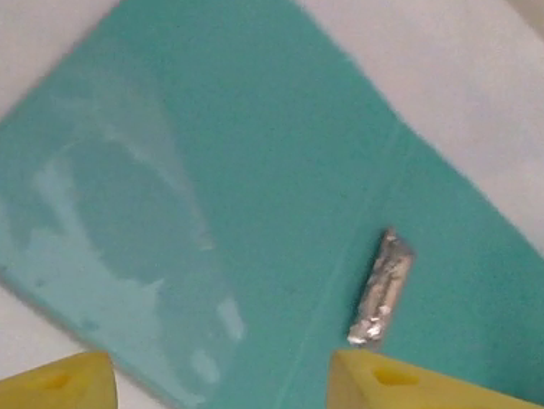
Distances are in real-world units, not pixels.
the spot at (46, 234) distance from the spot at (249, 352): 0.143 meters
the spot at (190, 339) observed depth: 0.335 meters
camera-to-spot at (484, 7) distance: 0.634 meters
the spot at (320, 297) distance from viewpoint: 0.398 meters
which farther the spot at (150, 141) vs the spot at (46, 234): the spot at (150, 141)
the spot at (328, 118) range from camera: 0.450 meters
